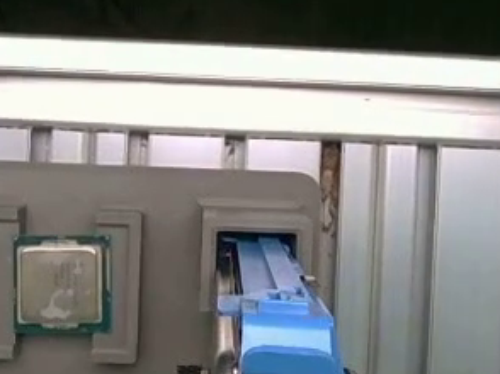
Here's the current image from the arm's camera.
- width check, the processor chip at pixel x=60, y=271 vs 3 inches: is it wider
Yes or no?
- no
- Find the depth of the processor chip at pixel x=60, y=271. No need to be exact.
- roughly 10 inches
